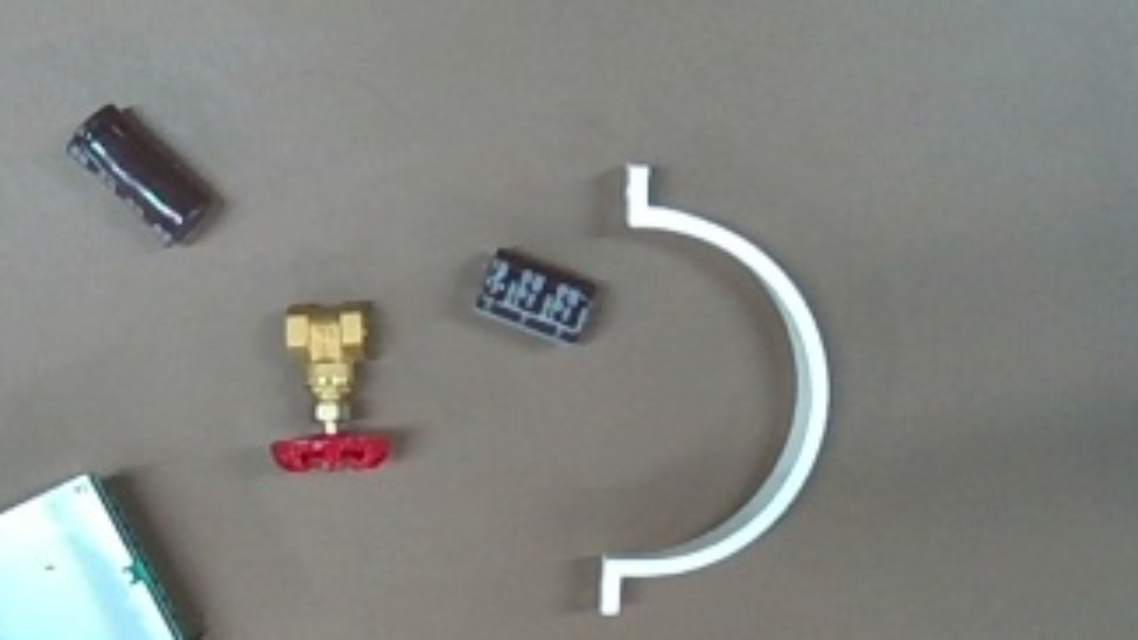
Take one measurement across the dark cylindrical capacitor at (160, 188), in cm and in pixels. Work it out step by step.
True span ≈ 6.5 cm
Opposite edges: (88, 122), (202, 226)
Apparent span = √((202 − 88)² + (226 − 122)²) = 154 px
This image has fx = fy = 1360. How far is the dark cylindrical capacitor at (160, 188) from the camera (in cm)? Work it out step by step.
Distance = focal length × true span / apparent span = 1360 × 6.5 / 154 = 57.4 cm
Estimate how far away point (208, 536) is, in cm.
64.1
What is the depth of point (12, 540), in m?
0.608
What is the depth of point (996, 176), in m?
0.585
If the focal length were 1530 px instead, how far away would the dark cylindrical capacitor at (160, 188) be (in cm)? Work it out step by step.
Distance = focal length × true span / apparent span = 1530 × 6.5 / 154 = 64.6 cm
